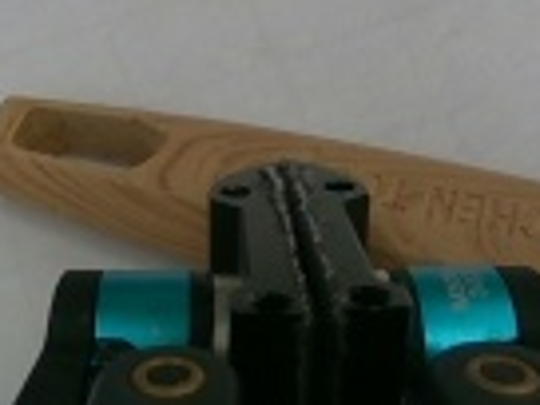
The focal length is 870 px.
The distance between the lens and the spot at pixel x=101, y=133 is 12 centimeters.
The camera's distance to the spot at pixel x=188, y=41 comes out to 14 centimeters.
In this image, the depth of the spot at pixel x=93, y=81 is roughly 14 centimeters.
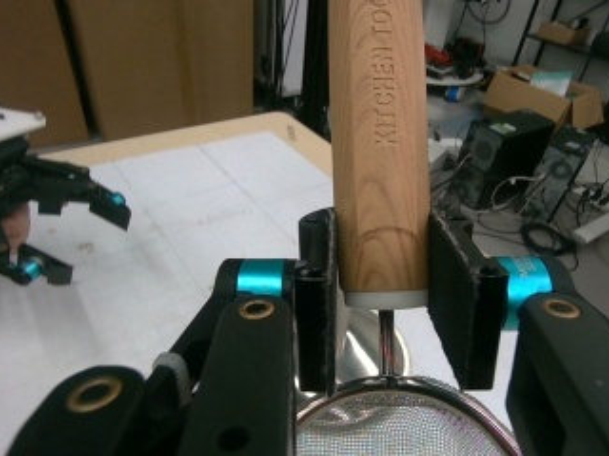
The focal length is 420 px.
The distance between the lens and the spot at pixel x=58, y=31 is 168 centimeters.
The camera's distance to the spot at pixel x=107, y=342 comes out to 39 centimeters.
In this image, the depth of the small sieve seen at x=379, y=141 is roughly 10 centimeters.
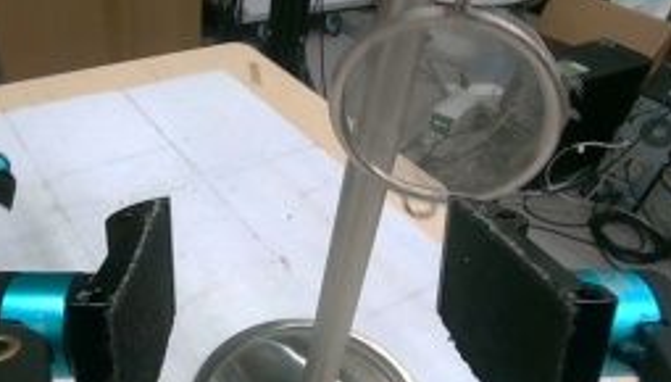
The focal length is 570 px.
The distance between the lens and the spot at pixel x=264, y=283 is 42 centimeters.
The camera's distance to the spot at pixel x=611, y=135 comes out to 178 centimeters.
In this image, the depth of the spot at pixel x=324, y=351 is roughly 30 centimeters.
